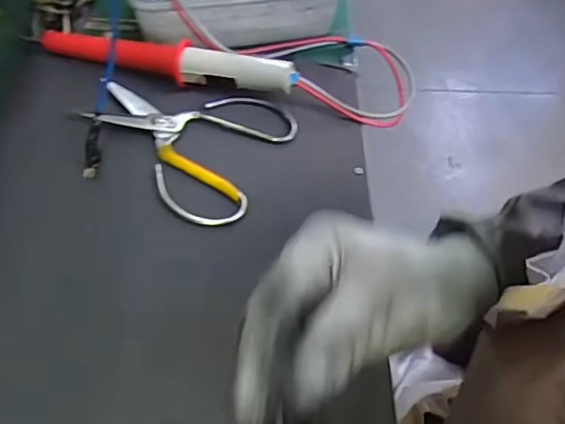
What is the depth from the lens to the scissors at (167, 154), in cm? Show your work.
Opposite edges: (123, 118), (295, 118)
Actual size parallel to the image plane ≈ 15.7 cm
Size in pixels = 295 - 123 = 172 px
Focal length ≈ 530 px
Distance from the camera = focal length × actual size / size in pixels = 530 × 15.7 / 172 = 48.4 cm
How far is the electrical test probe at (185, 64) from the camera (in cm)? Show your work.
Opposite edges: (41, 35), (291, 85)
Actual size parallel to the image plane ≈ 24.9 cm
Size in pixels = √((291 - 41)² + (85 - 35)²) = 255 px
Distance from the camera = focal length × actual size / size in pixels = 530 × 24.9 / 255 = 51.8 cm
